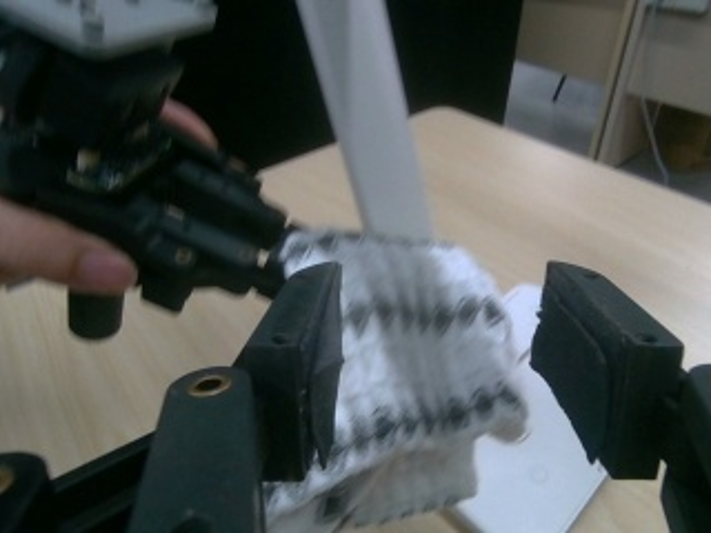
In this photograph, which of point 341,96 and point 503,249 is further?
point 503,249

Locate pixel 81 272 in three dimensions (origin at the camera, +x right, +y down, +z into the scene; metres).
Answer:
(-0.095, 0.002, 0.177)

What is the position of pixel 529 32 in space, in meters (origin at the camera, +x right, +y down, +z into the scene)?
(0.649, -0.873, 1.738)

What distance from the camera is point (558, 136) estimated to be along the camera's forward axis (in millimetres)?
2082

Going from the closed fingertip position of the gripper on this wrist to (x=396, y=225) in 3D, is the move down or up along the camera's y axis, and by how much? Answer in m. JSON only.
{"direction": "up", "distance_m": 0.026}

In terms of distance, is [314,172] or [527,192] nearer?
[527,192]

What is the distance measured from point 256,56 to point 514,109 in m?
1.678

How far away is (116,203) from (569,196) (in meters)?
0.433

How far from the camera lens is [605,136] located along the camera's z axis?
1681mm

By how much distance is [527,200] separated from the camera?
1.579 feet

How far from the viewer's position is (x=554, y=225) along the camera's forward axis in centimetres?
44.6

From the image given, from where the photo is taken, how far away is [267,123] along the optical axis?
44.25 inches

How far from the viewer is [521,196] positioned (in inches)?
19.27

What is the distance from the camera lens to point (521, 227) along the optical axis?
0.448 m

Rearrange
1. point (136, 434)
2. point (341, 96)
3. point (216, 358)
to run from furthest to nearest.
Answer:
point (216, 358), point (136, 434), point (341, 96)

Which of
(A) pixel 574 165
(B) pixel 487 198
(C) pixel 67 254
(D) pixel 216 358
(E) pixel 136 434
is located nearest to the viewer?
(C) pixel 67 254

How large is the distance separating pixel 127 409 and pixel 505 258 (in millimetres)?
307

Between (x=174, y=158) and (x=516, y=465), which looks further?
(x=516, y=465)

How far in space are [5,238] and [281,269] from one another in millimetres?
92

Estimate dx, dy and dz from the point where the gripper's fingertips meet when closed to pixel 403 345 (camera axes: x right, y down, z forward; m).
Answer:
(-0.002, 0.020, 0.054)

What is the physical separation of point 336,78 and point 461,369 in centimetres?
12.6

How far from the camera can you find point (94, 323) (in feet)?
0.771

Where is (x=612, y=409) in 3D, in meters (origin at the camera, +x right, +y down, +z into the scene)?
(0.037, 0.021, 0.067)

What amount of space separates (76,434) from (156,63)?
0.242 m

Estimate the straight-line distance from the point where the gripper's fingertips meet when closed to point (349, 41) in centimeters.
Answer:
12.9

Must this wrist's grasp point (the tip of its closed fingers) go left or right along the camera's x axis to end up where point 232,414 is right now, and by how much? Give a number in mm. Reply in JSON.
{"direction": "left", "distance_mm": 34}

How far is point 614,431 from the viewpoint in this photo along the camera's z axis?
0.066 meters
